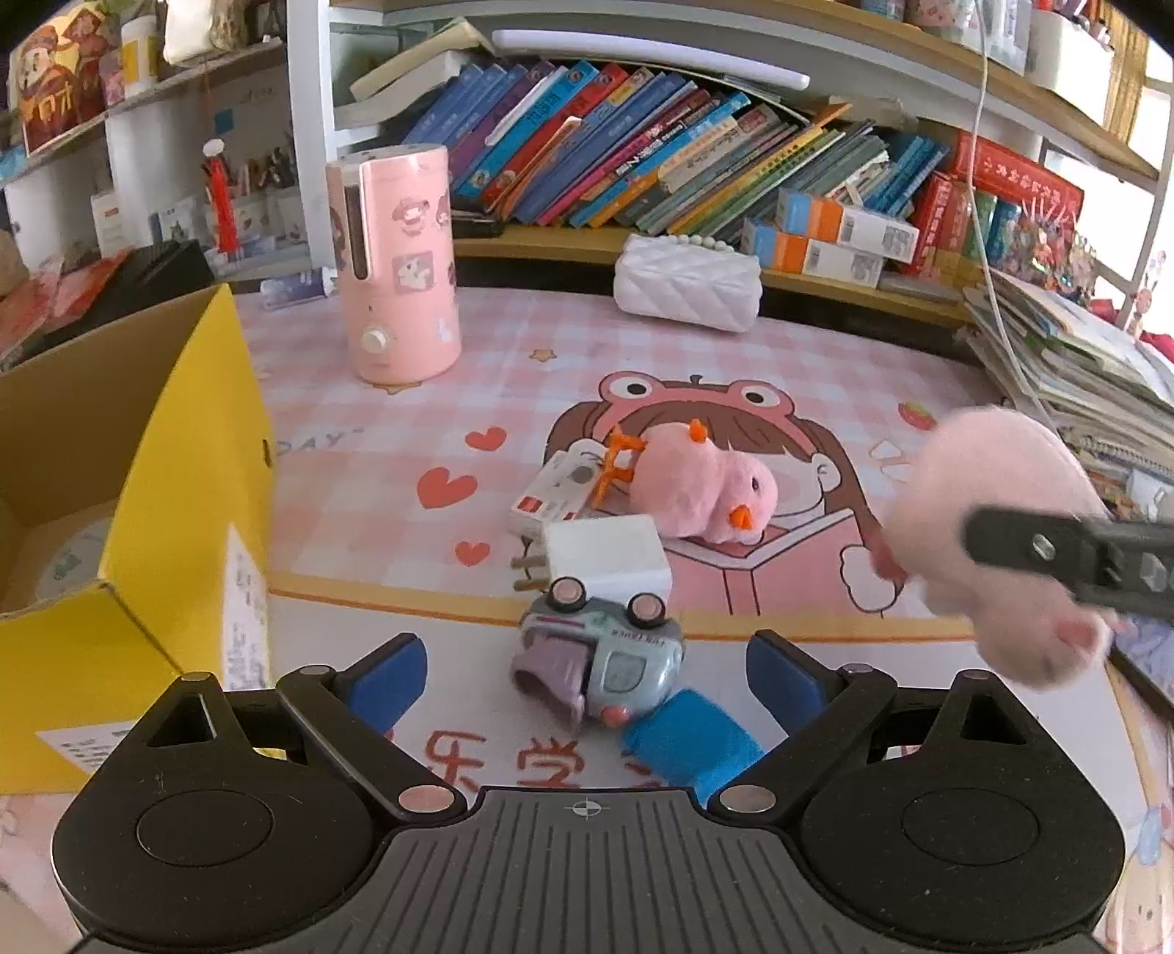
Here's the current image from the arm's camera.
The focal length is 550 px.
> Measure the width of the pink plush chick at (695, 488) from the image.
5 cm
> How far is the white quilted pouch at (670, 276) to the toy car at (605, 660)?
34 cm
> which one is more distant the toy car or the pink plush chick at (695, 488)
The pink plush chick
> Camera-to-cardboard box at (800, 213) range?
45 cm
